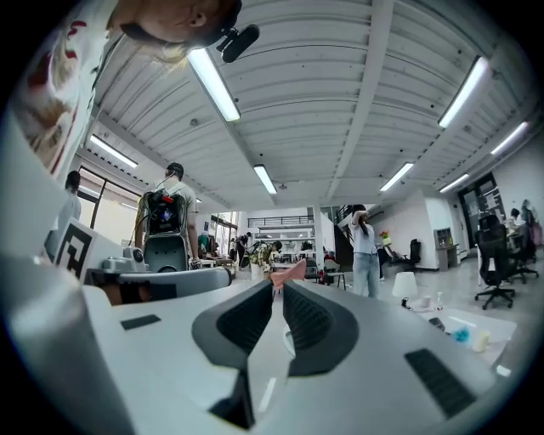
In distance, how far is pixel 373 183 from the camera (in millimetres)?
3497

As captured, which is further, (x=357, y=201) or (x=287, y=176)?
(x=357, y=201)

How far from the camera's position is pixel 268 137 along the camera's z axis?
2207 mm

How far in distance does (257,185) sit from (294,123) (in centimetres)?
232.0

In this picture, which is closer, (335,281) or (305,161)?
(305,161)

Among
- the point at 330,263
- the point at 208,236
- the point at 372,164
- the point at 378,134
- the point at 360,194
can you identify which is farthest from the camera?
the point at 208,236

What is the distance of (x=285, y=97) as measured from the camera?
4.759 feet

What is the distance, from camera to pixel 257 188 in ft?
13.527

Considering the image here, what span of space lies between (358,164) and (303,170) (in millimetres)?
1433

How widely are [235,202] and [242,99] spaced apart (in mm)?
4179

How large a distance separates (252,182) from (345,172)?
2.683 meters

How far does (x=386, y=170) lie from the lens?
2788 mm

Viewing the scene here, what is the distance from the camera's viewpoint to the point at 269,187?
3.250 meters

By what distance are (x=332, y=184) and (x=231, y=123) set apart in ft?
10.516

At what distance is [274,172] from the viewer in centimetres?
335.6

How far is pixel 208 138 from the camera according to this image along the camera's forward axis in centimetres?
214.6

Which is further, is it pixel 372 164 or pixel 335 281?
pixel 335 281

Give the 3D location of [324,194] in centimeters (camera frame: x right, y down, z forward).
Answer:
(187.6, -79.9, 460.1)

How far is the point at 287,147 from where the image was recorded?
2451mm

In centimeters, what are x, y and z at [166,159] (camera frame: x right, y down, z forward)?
(-273.6, -144.3, 251.8)

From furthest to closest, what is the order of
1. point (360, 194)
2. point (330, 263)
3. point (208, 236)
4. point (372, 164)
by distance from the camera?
1. point (208, 236)
2. point (360, 194)
3. point (330, 263)
4. point (372, 164)

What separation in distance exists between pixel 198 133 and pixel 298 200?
3993mm

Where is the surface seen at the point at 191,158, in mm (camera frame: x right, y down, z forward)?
(-1998, -1400, 2637)
